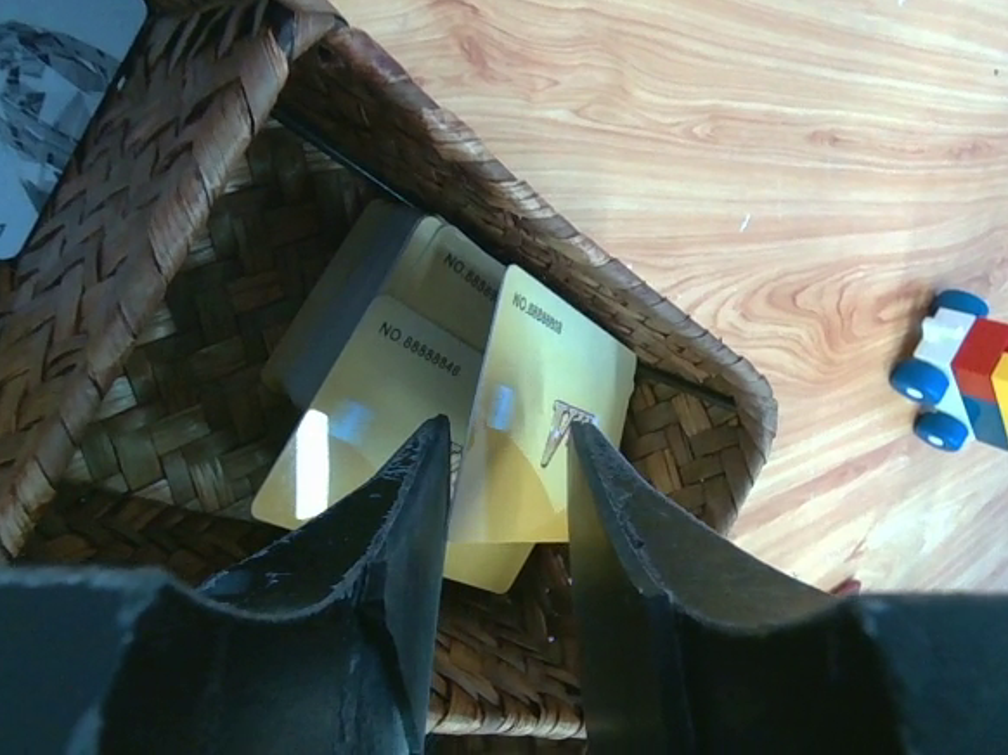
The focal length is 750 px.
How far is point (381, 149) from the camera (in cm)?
14.4
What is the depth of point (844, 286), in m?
0.353
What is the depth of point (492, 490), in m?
0.174
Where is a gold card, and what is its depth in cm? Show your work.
Position in the image: (555, 364)
Edges: (516, 540), (573, 308)
Apparent span = √((573 - 516)² + (540 - 308)²) = 239 px
Real span ≈ 5.9 cm
Distance = focal length × real span / apparent span = 750 × 5.9 / 239 = 18.5 cm
